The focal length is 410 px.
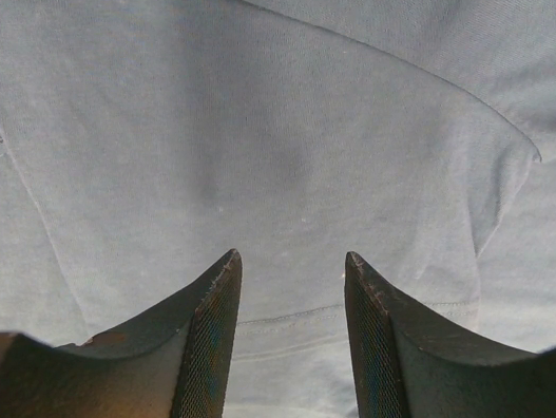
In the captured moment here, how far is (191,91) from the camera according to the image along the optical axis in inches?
6.05

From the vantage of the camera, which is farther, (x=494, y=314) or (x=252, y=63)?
(x=494, y=314)

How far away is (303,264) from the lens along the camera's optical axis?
0.202m

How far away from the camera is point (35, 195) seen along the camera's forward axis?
0.165 metres

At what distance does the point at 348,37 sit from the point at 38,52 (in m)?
0.108

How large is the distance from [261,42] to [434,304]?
0.553 ft

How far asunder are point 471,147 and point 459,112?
19mm

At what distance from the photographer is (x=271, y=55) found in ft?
0.496

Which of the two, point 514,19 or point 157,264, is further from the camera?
point 157,264

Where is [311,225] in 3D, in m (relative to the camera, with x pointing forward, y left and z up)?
(0.192, -0.016, -0.008)

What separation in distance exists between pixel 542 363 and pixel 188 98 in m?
0.143

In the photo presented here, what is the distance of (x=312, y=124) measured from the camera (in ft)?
0.547

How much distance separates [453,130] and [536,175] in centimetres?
5.7

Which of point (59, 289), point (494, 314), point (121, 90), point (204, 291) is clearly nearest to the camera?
point (204, 291)

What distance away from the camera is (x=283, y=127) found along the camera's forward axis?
0.166m

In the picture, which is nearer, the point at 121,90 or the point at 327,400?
the point at 121,90

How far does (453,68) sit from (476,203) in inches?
2.78

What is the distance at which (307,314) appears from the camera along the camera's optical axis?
22.0 centimetres

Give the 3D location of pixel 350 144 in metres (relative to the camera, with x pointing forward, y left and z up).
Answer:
(0.174, -0.031, 0.028)

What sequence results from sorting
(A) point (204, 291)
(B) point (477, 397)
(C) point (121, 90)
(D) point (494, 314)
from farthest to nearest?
(D) point (494, 314)
(C) point (121, 90)
(A) point (204, 291)
(B) point (477, 397)

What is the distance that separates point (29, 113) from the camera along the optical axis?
14.9cm

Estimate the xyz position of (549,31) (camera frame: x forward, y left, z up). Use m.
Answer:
(0.160, -0.110, 0.072)

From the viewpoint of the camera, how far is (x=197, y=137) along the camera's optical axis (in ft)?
0.535
